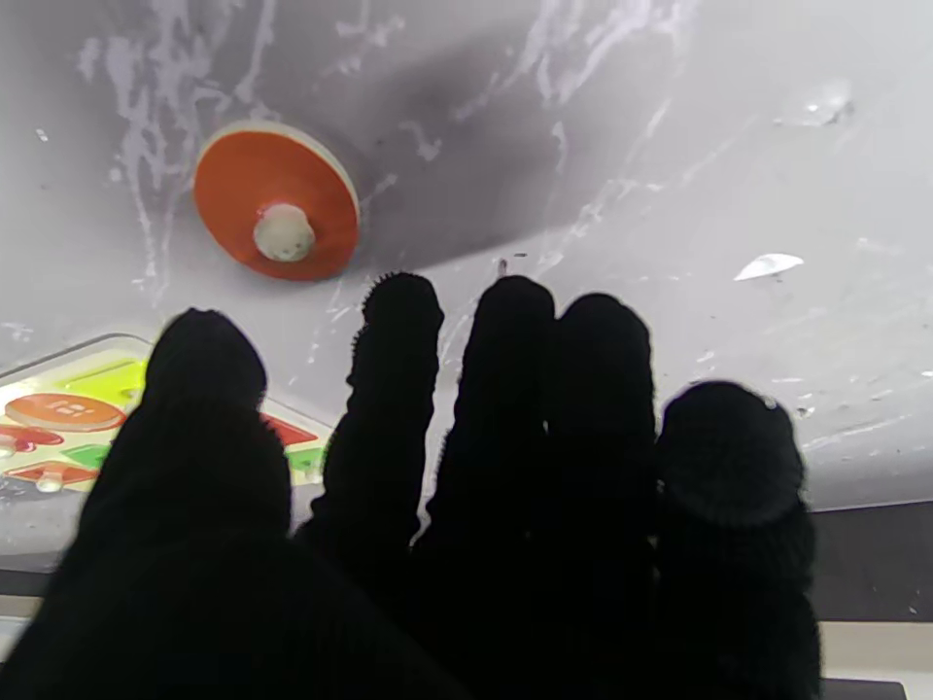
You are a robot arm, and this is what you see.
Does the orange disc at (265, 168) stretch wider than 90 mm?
No
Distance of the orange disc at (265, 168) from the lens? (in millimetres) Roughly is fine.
The camera is 115 mm from the orange disc at (265, 168).
